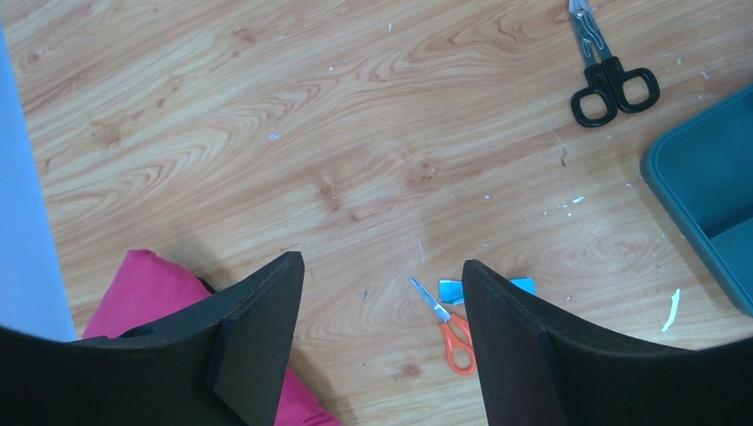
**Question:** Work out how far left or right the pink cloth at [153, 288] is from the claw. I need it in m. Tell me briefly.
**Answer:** For the pink cloth at [153, 288]: 0.196 m left.

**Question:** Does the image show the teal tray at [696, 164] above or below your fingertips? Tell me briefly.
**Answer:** The teal tray at [696, 164] appears above the fingertips in the image.

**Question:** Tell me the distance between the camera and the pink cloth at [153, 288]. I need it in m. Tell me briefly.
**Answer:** The depth is 0.322 m.

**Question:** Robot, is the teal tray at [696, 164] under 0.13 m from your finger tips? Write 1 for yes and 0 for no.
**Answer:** 0

